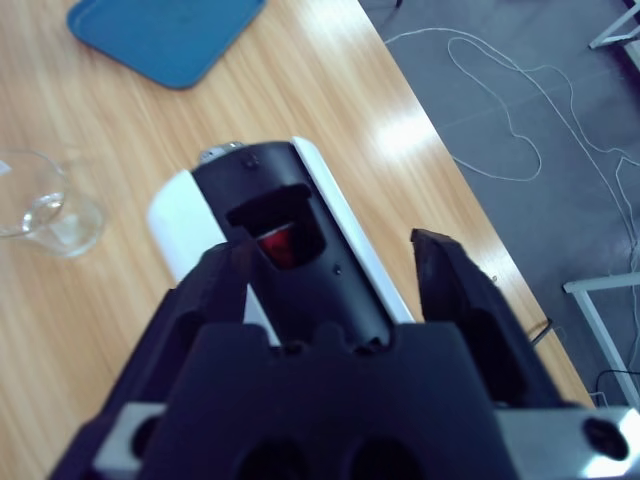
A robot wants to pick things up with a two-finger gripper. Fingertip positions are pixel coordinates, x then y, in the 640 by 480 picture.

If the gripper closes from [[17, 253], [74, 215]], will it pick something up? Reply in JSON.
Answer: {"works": true}

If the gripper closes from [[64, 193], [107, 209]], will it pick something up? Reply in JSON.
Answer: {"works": false, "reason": "misses"}

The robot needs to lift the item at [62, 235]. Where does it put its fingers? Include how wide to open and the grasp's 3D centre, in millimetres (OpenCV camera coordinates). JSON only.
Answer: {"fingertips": [[16, 218], [84, 242]], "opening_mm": 64, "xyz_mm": [-264, -22, 277]}

